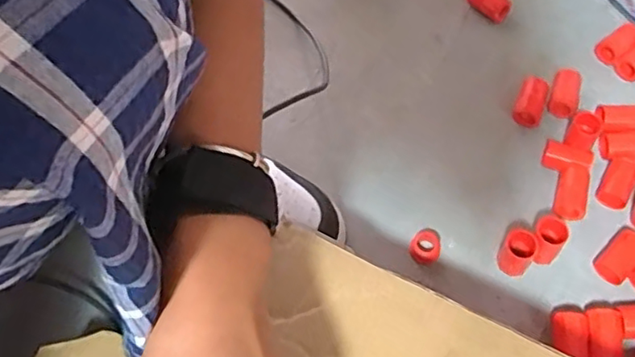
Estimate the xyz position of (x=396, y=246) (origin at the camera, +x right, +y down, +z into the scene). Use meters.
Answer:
(0.064, 0.054, 0.479)

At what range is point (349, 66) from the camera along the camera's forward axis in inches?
22.44

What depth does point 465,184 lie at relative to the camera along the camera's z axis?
1.631 feet

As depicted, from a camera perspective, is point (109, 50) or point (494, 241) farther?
point (494, 241)

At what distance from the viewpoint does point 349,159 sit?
524 millimetres

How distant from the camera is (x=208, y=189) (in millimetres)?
262

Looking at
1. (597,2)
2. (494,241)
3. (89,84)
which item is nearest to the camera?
(89,84)

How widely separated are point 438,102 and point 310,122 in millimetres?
119

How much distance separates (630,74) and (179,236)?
0.45 metres

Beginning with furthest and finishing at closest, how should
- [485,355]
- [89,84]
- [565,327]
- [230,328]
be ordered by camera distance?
[565,327] > [485,355] > [230,328] > [89,84]

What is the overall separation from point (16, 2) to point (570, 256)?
0.45m

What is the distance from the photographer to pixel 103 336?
38.7 centimetres

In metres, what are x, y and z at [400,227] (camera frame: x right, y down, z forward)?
(0.068, 0.040, 0.486)

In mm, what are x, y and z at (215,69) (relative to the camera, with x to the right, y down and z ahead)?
(-48, -52, 285)

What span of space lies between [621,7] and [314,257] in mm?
402

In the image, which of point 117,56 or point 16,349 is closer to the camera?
point 117,56

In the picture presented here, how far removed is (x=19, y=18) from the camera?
0.11 m

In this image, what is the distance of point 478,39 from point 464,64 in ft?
0.12

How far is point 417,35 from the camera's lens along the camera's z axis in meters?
0.58

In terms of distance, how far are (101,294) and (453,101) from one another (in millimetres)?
341

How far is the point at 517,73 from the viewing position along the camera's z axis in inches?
21.56

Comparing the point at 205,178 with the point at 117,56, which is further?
the point at 205,178

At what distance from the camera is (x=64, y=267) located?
48.8 centimetres
